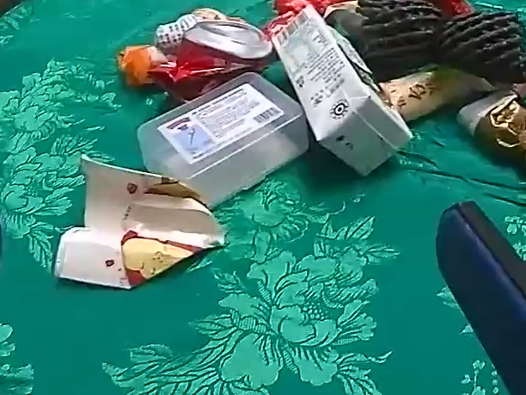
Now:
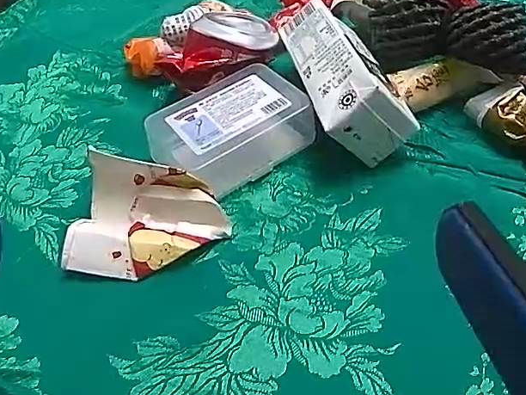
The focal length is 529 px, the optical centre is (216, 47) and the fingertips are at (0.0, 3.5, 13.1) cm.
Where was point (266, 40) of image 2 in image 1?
[259, 48]
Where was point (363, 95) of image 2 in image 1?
[355, 105]
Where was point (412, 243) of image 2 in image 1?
[404, 251]
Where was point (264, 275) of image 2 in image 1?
[256, 283]
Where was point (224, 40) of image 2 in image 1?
[217, 49]
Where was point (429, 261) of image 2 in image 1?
[426, 263]
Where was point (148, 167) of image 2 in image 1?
[140, 176]
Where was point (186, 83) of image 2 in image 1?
[180, 92]
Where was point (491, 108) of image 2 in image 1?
[484, 117]
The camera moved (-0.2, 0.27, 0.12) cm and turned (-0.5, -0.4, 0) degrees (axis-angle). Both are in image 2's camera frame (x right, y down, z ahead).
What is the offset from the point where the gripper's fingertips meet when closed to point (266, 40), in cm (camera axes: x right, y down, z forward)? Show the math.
Same point in image 1: (259, 48)
Lens distortion: small
Corrected for the turn = (259, 48) rotated by (0.5, 0.4, 0) degrees = (263, 43)
Parallax in x = 263 - 266 = -3 px, too small to triangulate
Depth: about 35.9 cm
Right of the camera = (x - centre x) * depth / focal length = (266 - 216) * 35.9 / 529 = 3.4 cm
Down from the camera = (y - centre y) * depth / focal length = (40 - 47) * 35.9 / 529 = -0.5 cm
Offset = (right, down, depth) - fingertips = (3.4, -0.5, 35.9) - (0.0, 3.5, 13.1) = (3.4, -4.0, 22.8) cm
Would the fingertips close on that exact spot? no
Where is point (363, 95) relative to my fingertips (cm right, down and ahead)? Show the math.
Same point in image 1: (355, 105)
Lens distortion: small
Corrected for the turn = (355, 105) rotated by (0.5, 0.4, 0) degrees = (359, 100)
Parallax in y = 100 - 95 = 5 px, too small to triangulate
Depth: about 27.0 cm
Right of the camera: about 7.7 cm
Down from the camera: about 2.5 cm
Offset = (right, down, depth) - fingertips = (7.7, 2.5, 27.0) - (0.0, 3.5, 13.1) = (7.7, -1.0, 13.9) cm
Would the fingertips close on that exact spot? no
